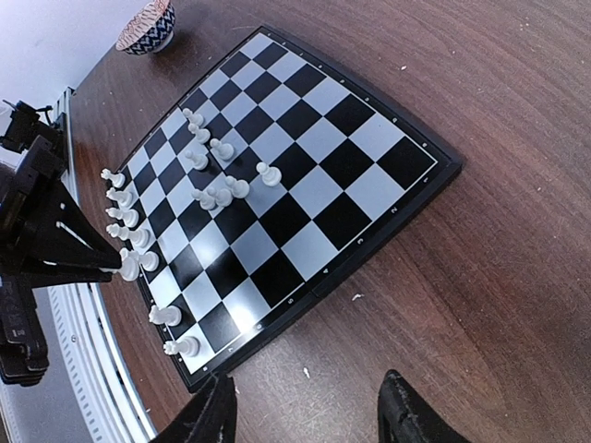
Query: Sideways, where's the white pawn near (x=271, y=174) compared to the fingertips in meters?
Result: left: 0.025
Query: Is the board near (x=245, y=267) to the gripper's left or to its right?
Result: left
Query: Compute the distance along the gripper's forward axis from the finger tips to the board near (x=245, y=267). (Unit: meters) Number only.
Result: 0.142
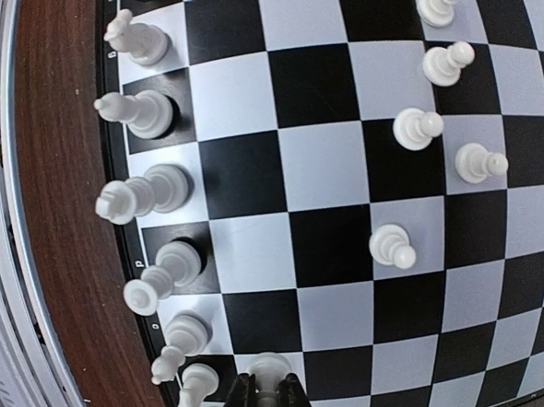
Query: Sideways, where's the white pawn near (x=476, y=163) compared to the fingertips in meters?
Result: right: 0.078
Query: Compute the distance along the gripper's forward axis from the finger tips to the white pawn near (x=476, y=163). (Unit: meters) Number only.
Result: 0.036
